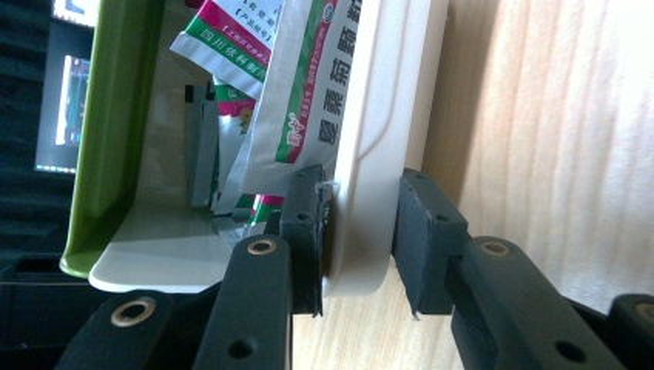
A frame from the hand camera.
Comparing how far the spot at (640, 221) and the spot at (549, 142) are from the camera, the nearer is the spot at (640, 221).
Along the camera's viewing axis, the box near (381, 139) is 96 mm out.
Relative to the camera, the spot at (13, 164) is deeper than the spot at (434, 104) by 1391 mm.
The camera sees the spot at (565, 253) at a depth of 95 mm.
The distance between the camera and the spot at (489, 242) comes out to 73 mm.
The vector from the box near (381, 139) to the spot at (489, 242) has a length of 40 mm.
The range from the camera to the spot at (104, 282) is 84 mm.
